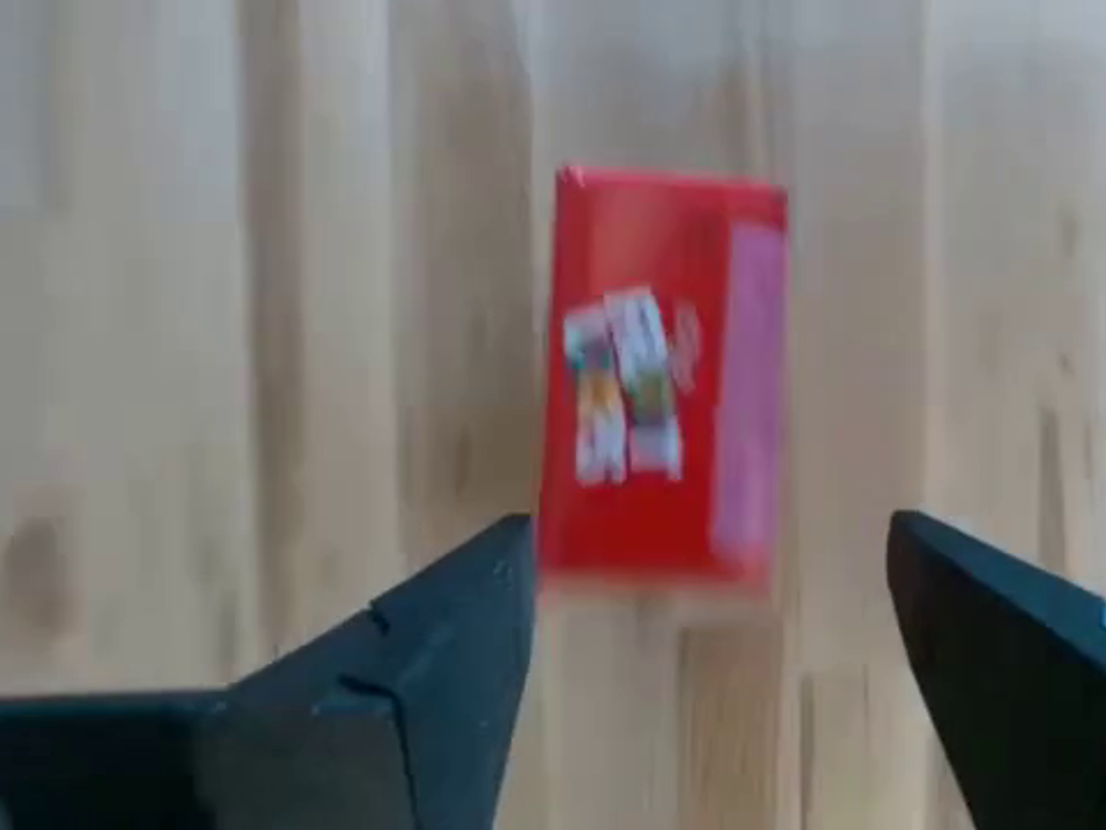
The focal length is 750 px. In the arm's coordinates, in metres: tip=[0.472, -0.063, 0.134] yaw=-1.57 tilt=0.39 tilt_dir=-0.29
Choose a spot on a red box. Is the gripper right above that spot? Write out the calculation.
Red box: at (657, 503)
Where the gripper would land: (710, 532)
Gap right in the picture ≈ -0.009 m
Gap up in the picture ≈ 0.004 m
Picture right, in the arm's axes = (cos(yaw), sin(yaw)) = (cos(-1.57), sin(-1.57)) = (0.001, -1.000)
Picture up, in the arm's axes = (-sin(yaw), cos(yaw)) = (1.000, 0.001)
Move = gap right * picture right + gap up * picture up = -0.009 * (0.001, -1.000) + 0.004 * (1.000, 0.001) = (0.004, 0.009) m
Goal = tip + move = (0.472, -0.063) + (0.004, 0.009) = (0.476, -0.054) m
Distance to move = sqrt(0.004^2 + 0.009^2) = 0.010 m
Lined up (within 0.02 m)? 0.010 < 0.02, so yes
